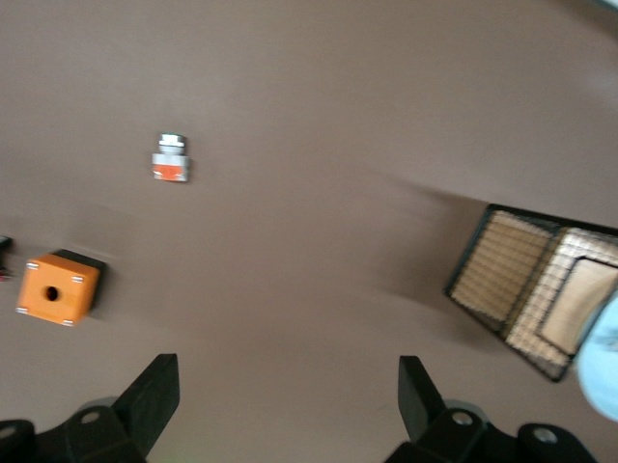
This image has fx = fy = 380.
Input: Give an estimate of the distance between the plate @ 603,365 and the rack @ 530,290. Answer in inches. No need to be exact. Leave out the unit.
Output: 6
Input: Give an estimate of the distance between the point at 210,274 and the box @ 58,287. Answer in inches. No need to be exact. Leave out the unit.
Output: 8
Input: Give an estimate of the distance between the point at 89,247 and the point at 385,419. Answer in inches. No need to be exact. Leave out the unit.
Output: 21
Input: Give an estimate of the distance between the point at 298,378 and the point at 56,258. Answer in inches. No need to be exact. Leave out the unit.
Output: 16
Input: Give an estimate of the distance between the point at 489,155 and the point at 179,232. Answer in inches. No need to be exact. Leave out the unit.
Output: 19
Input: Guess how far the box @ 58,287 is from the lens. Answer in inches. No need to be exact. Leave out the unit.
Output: 19
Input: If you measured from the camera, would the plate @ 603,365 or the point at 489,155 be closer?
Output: plate @ 603,365
